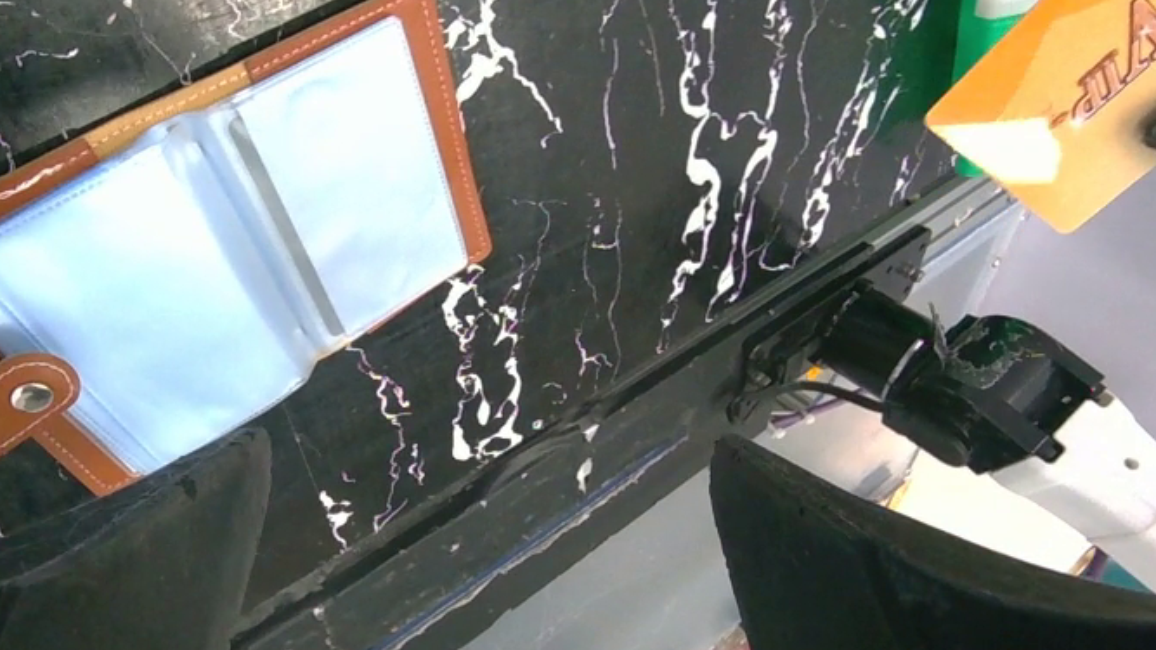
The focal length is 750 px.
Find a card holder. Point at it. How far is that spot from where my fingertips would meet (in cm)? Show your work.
Where the fingertips would meet: at (485, 443), depth: about 14.9 cm
Card holder: at (188, 255), depth: about 20.7 cm
Ahead = object depth - fingertip depth = 20.7 - 14.9 = 5.8 cm
Right of the fingertips: about -8.3 cm
Down from the fingertips: about -4.5 cm
Distance = sqrt(ahead^2 + right^2 + down^2) = sqrt(5.8^2 + (-8.3)^2 + (-4.5)^2) = 11.1 cm
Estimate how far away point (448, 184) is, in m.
0.25
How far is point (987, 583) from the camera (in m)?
0.07
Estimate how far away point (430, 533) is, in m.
0.38
